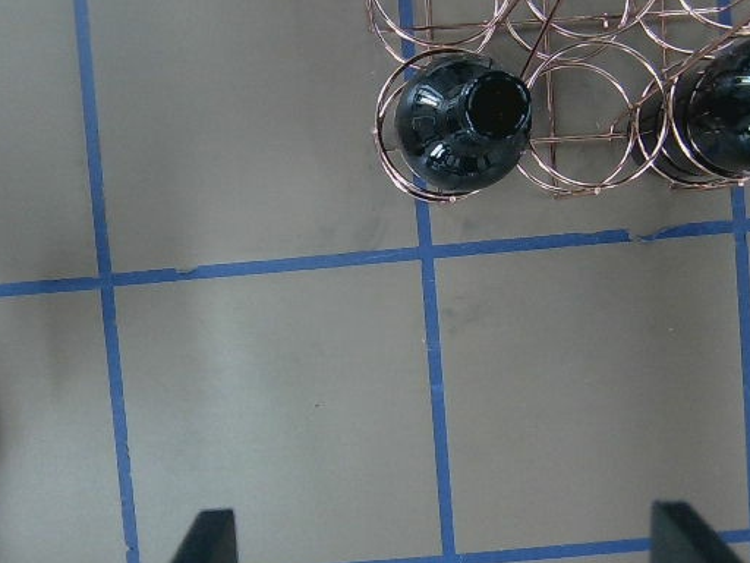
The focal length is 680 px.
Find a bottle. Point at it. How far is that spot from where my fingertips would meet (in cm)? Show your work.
Where the fingertips would meet: pixel (438, 515), depth ≈ 16.0 cm
Bottle: pixel (465, 109), depth ≈ 26.0 cm
Forward = object depth − fingertip depth = 26.0 − 16.0 = 10.0 cm
Right of the fingertips ≈ 1.7 cm
Down from the fingertips ≈ -11.9 cm
Straight-line distance = √(forward² + right² + down²) = √(10.0² + 1.7² + (-11.9)²) = 15.6 cm
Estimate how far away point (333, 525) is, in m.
0.528
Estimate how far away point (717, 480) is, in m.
0.525
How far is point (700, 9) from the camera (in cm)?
50.6
